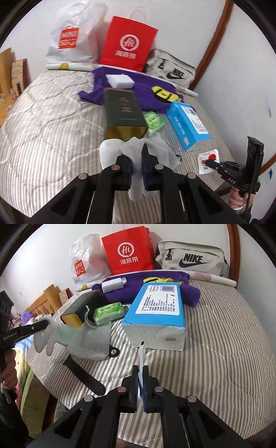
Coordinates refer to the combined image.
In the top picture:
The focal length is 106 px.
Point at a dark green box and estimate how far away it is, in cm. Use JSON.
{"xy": [122, 110], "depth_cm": 20.1}
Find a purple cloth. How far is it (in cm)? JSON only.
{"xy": [143, 86], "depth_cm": 44.9}
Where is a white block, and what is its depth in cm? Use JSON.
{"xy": [119, 80], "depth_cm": 32.7}
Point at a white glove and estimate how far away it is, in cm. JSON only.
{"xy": [112, 151], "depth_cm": 10.1}
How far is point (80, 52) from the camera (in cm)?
32.9
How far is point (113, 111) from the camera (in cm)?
19.1
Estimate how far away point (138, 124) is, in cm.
19.1
